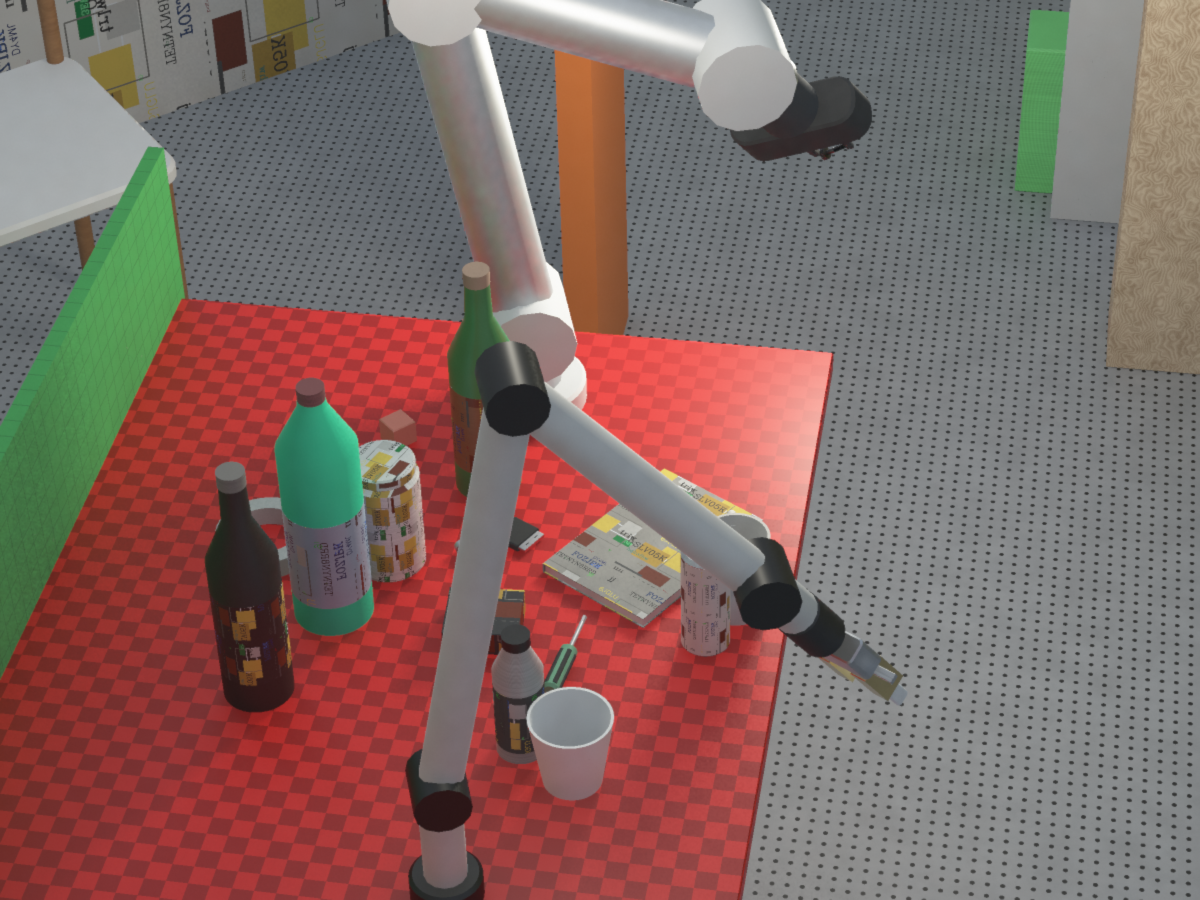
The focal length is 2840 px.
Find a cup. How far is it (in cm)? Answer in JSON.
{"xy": [571, 740], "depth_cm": 292.7}
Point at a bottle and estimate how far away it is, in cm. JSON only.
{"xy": [247, 602], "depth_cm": 290.5}
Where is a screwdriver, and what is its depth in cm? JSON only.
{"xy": [563, 662], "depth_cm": 302.3}
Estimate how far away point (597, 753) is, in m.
2.85
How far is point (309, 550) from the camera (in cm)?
301.8
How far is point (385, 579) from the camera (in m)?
3.15
